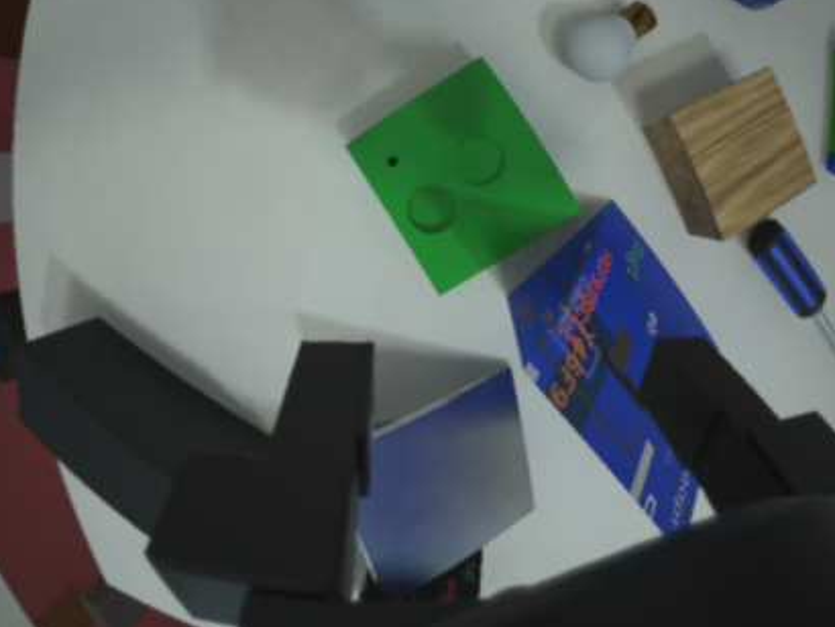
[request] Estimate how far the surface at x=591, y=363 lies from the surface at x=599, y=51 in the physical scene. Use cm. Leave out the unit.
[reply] 13
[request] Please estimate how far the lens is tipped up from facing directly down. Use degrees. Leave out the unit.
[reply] 17
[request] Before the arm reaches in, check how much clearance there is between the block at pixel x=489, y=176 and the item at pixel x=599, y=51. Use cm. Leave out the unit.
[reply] 4
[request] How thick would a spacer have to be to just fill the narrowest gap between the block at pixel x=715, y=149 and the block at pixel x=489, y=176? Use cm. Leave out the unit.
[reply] 5
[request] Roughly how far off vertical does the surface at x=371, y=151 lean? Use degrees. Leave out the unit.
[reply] 90
